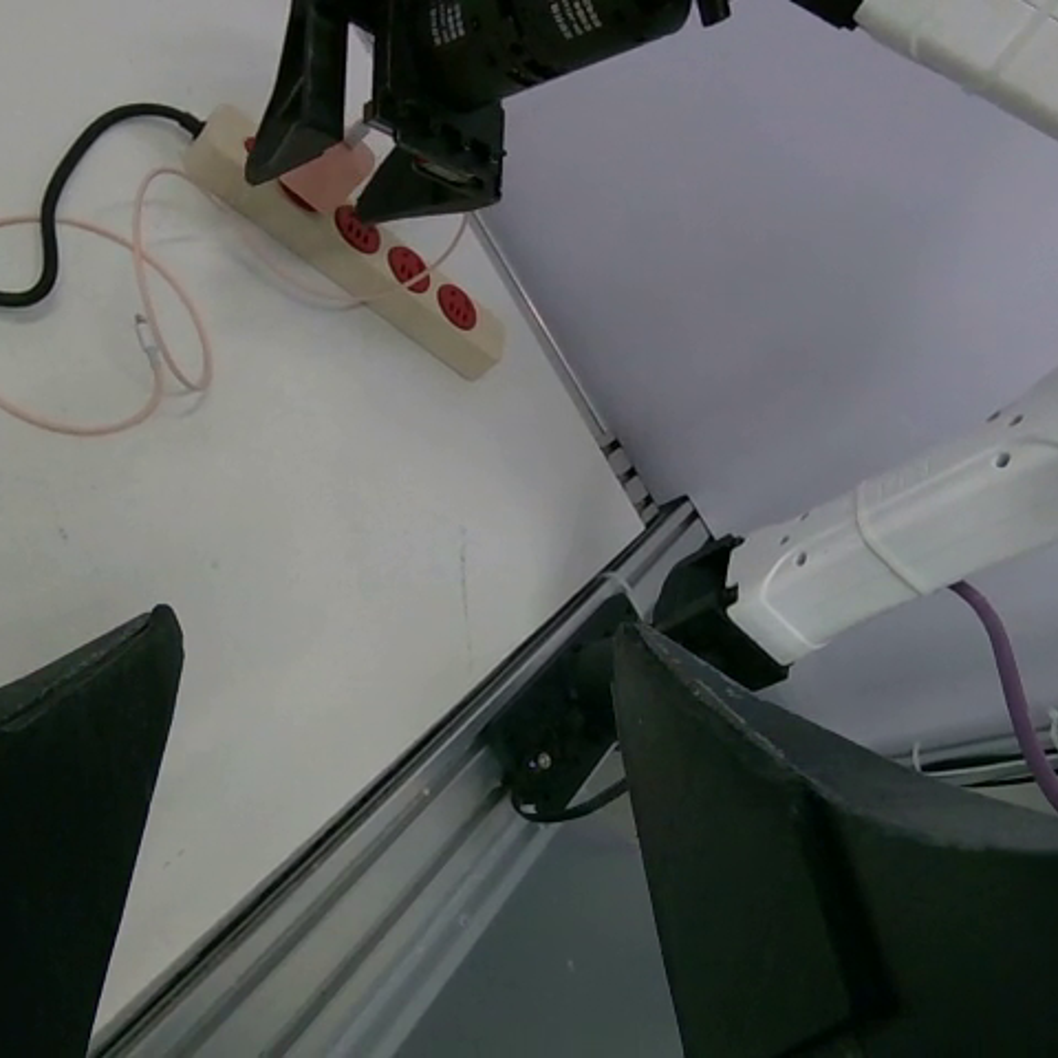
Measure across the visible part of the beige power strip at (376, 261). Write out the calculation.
Actual span ≈ 24.5 cm
Edges: (201, 136), (502, 352)
Span in the image = √((502 - 201)² + (352 - 136)²) = 370 px
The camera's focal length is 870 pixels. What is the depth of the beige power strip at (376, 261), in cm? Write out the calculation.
Distance from the camera = focal length × actual span / span in the image = 870 × 24.5 / 370 = 57.6 cm
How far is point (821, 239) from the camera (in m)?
0.660
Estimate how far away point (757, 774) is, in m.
0.085
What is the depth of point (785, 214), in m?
0.668
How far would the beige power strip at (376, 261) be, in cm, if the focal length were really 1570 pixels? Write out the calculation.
Distance from the camera = focal length × actual span / span in the image = 1570 × 24.5 / 370 = 104.0 cm
